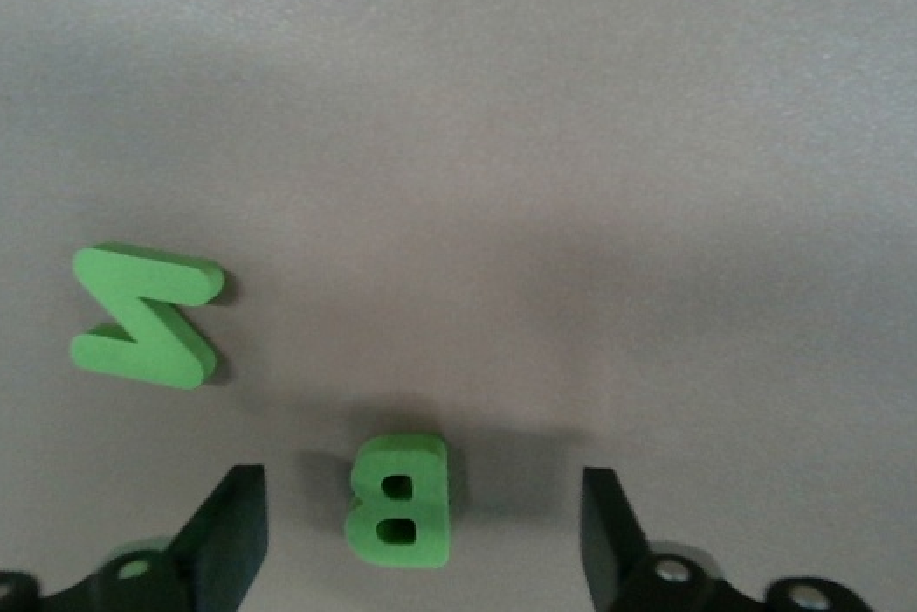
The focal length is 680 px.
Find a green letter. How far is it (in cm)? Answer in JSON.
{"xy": [151, 345], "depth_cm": 15.1}
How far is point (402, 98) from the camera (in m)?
0.144
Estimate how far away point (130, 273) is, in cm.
14.8
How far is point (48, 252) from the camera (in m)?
0.158
